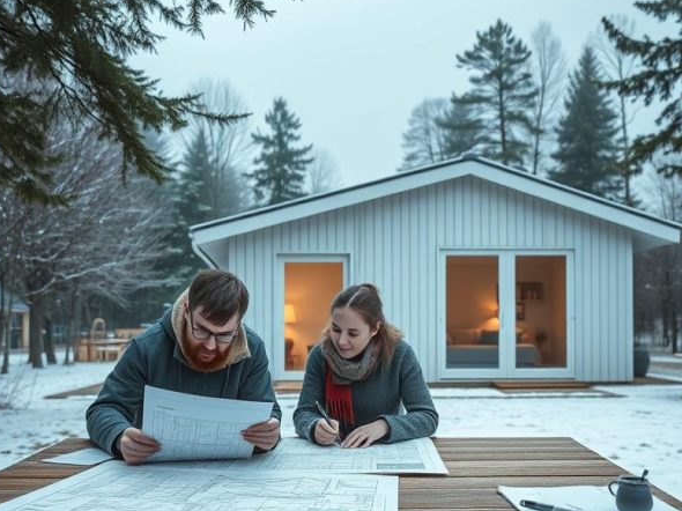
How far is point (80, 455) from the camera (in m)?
1.540
